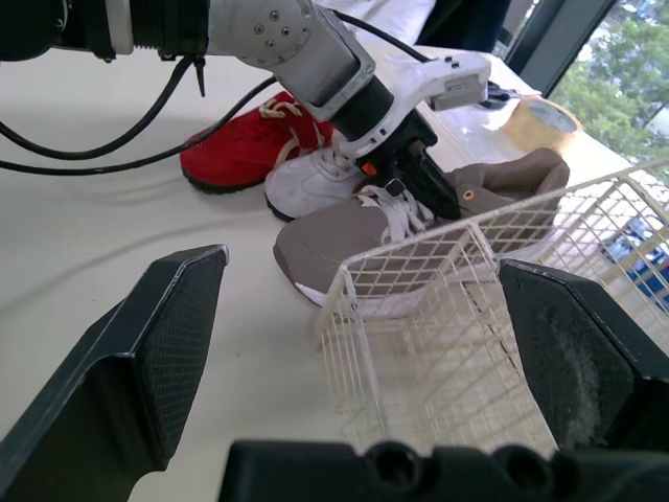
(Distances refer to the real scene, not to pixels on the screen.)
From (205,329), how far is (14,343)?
23.2cm

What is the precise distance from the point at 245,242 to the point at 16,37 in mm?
183

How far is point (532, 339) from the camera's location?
0.085 meters

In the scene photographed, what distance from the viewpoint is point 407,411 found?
0.260 m

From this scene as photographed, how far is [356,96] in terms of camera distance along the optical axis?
11.44 inches

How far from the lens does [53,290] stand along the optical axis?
26.9 centimetres

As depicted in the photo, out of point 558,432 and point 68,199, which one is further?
point 68,199

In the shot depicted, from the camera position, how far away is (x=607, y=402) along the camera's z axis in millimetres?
63

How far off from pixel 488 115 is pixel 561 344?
1.938 ft

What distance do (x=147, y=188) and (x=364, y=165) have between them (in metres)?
0.188

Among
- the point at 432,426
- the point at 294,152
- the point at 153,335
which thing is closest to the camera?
the point at 153,335

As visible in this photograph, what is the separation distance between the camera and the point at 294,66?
0.907 feet

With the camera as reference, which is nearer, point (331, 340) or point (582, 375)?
point (582, 375)

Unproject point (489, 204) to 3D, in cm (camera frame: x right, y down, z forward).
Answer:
(11.7, -3.5, 30.7)

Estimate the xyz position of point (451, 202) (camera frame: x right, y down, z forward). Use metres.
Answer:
(0.089, -0.037, 0.316)

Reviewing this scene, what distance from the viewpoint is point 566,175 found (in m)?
0.298

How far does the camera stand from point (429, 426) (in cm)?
25.7

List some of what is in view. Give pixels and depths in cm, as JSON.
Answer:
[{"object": "small red shoe", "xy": [235, 157], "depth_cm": 36.4}, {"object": "small white shoe", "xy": [314, 183], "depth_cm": 34.9}]
